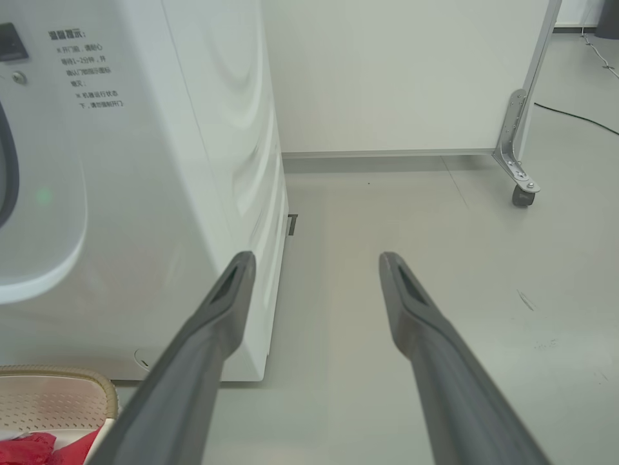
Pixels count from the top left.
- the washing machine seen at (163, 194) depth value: 23.3 cm
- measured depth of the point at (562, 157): 95.9 cm
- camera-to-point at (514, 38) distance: 67.2 cm
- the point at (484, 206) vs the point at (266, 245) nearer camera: The point at (266, 245)
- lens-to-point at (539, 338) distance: 51.6 cm
